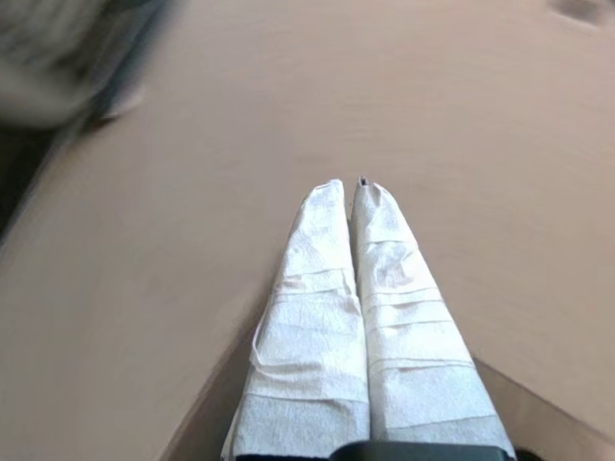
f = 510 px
Along the camera's viewing axis, the point at (229, 239) is 18.3 inches out.
Looking through the camera, the point at (126, 287) is about 18.7 inches away.
The point at (574, 341) has a depth from the camera of 16.4 inches.
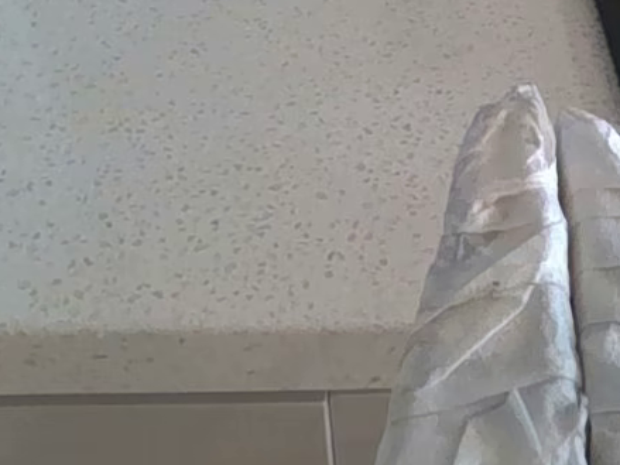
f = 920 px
Along the camera's viewing axis, the point at (181, 257) is 13.5 inches out.
Looking through the camera, the point at (147, 166) is about 14.8 inches away.
The point at (167, 297) has a depth from the camera of 13.0 inches.
